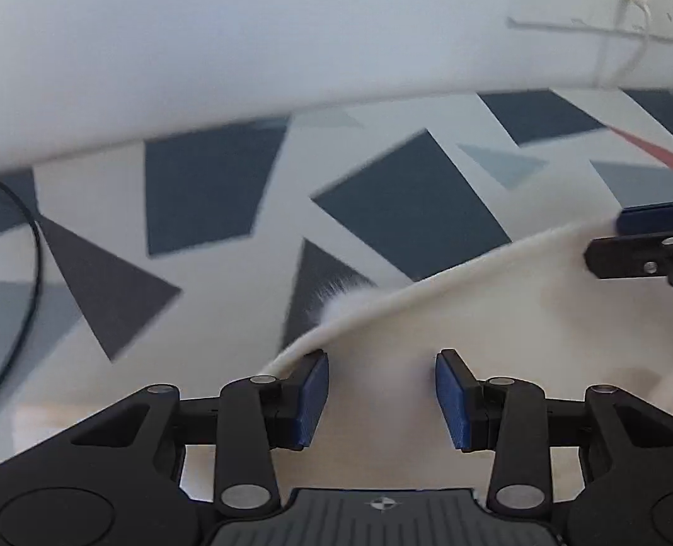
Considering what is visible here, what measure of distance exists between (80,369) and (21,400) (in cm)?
3.9

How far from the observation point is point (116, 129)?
12.38 inches

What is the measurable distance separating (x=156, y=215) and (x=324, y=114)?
0.475ft

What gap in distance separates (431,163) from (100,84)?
0.24m

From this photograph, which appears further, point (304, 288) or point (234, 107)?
point (234, 107)

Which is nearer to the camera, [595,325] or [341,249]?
[595,325]

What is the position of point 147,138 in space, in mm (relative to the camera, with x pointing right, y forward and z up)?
(-143, 322, 98)

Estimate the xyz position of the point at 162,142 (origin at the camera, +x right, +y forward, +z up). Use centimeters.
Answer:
(-12.8, 31.7, 9.3)

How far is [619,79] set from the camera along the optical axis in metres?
0.40

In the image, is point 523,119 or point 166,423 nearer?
point 166,423

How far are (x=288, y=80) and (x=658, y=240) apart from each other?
0.890ft

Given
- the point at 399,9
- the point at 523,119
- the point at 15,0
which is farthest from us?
the point at 523,119

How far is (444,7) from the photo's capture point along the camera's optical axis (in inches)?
12.17

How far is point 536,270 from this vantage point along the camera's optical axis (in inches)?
6.78

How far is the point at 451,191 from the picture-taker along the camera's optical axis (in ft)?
0.94

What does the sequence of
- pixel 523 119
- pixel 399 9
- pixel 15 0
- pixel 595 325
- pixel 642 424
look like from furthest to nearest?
pixel 523 119 → pixel 399 9 → pixel 15 0 → pixel 595 325 → pixel 642 424

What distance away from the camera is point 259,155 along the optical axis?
30.5cm

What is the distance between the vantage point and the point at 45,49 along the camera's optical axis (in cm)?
25.1

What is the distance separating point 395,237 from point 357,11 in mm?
172

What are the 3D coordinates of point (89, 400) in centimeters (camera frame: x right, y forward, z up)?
(-11.9, 19.7, -6.2)

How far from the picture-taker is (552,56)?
0.36m

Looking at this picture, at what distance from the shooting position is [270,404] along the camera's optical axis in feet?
0.34

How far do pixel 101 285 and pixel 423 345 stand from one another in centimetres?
18.1
